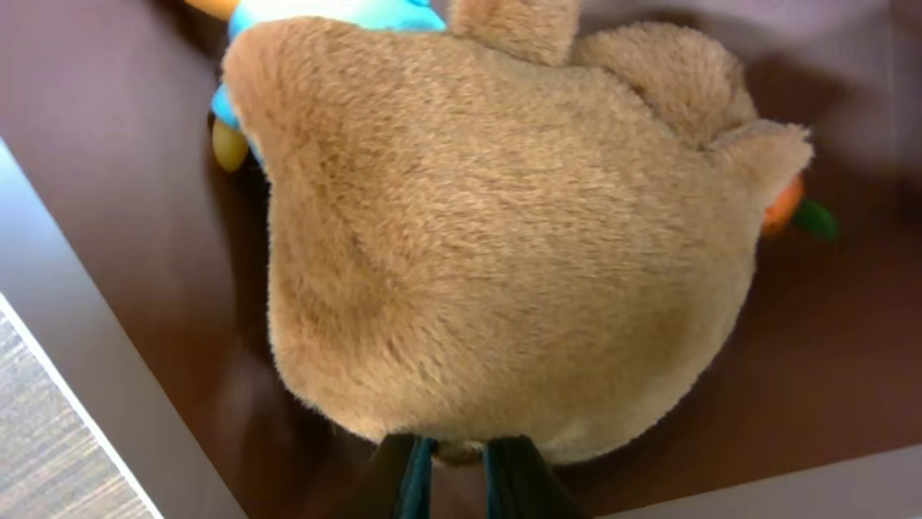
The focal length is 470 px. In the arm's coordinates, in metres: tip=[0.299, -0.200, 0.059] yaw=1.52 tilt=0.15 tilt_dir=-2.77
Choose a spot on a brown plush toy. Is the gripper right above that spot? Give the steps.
Brown plush toy: at (529, 173)
Where the gripper would land: (457, 426)
Error right in the picture ≈ 0.012 m
Error up in the picture ≈ 0.052 m
Picture right, in the arm's axes = (cos(yaw), sin(yaw)) = (cos(1.52), sin(1.52)) = (0.051, 0.999)
Picture up, in the arm's axes = (-sin(yaw), cos(yaw)) = (-0.999, 0.051)
Move = error right × picture right + error up × picture up = 0.012 × (0.051, 0.999) + 0.052 × (-0.999, 0.051) = (-0.051, 0.015) m
Target = tip + move = (0.299, -0.200) + (-0.051, 0.015) = (0.248, -0.185) m
Length of the move = √((-0.051)² + 0.015²) = 0.053 m
Lined up (within 0.02 m)? 0.053 ≥ 0.02, so no
